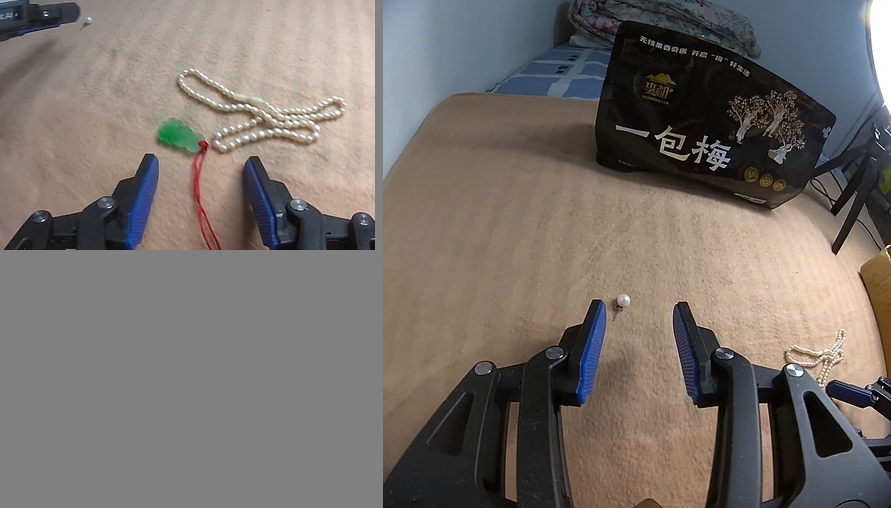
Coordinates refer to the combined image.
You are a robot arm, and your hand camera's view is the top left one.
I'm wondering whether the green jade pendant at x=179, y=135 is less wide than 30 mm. Yes.
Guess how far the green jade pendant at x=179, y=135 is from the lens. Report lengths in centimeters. 13.9 cm.
